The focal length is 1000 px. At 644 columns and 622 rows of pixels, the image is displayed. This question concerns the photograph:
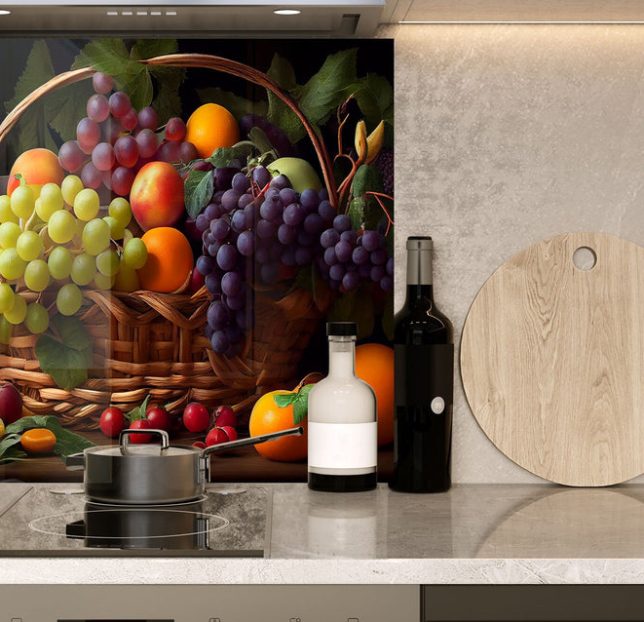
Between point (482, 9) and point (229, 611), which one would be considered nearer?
point (229, 611)

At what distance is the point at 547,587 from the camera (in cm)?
130

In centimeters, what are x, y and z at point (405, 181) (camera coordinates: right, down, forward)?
(15, -24, 184)

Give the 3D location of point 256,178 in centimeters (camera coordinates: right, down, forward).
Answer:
(-12, -24, 181)

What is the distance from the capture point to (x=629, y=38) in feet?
6.06

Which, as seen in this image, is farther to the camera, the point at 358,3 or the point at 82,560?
the point at 358,3

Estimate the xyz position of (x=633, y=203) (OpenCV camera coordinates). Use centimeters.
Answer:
(57, -20, 185)

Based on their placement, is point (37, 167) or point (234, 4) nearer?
point (234, 4)

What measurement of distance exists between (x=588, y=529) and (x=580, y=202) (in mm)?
649

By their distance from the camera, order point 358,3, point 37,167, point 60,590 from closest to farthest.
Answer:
point 60,590 < point 358,3 < point 37,167

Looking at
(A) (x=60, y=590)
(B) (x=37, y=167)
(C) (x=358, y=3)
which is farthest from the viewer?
(B) (x=37, y=167)

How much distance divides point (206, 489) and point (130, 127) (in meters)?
0.67

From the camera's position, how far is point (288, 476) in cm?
181

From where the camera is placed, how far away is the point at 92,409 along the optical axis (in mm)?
1814

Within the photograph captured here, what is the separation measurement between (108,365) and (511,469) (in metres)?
0.75

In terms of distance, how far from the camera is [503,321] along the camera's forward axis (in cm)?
183

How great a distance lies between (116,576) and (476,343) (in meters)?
0.83

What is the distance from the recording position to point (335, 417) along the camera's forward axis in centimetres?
166

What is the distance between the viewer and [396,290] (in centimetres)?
186

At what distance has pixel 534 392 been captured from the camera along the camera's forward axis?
5.99 feet

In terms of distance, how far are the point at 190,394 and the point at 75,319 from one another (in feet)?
0.82

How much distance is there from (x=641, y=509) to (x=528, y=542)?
0.33m

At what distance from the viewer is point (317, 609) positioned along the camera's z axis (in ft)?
4.17
